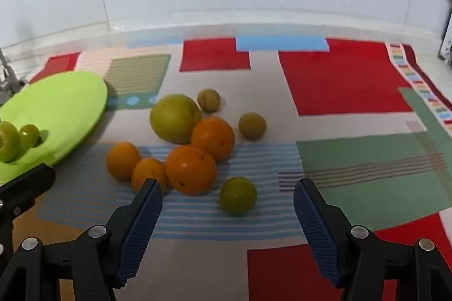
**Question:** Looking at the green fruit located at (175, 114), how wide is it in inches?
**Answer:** 1.7

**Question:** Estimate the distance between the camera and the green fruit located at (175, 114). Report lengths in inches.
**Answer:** 8.9

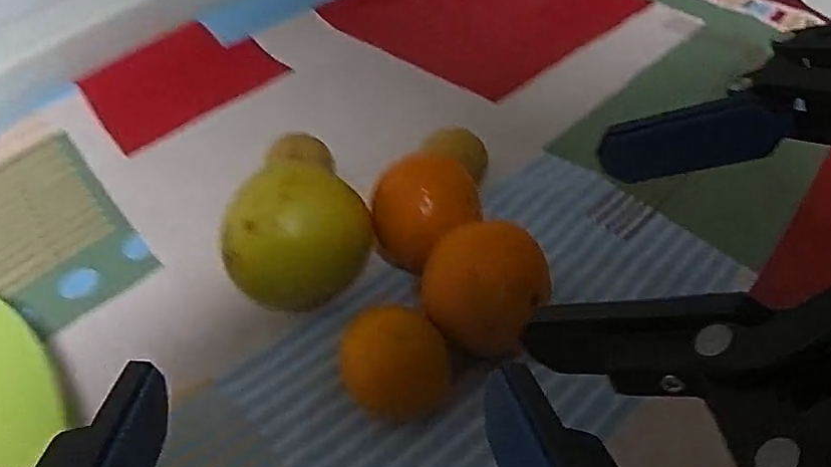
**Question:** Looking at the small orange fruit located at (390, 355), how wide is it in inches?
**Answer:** 1.2

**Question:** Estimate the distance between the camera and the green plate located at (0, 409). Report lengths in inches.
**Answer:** 7.1

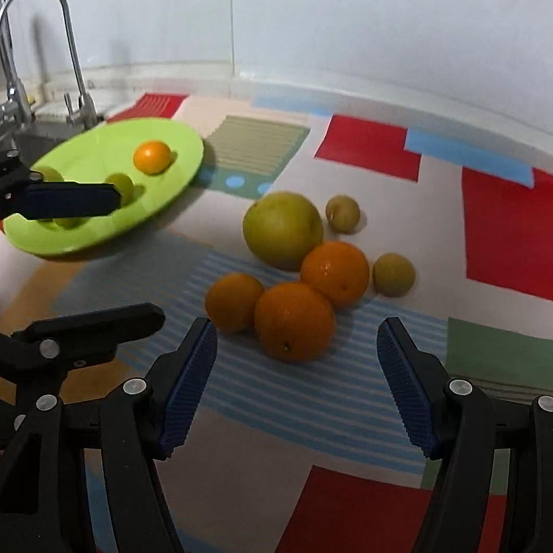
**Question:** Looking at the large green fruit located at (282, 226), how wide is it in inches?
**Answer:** 1.8

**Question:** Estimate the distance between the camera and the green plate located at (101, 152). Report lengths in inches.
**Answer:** 12.4

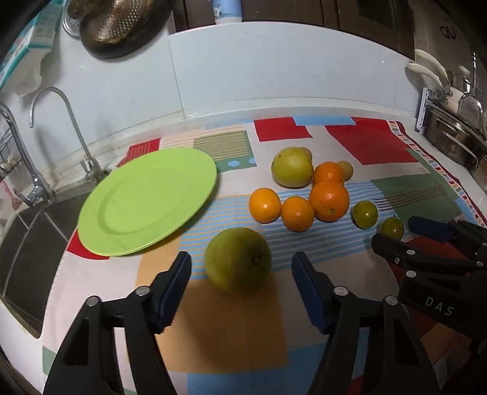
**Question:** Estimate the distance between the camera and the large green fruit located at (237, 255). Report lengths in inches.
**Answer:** 4.6

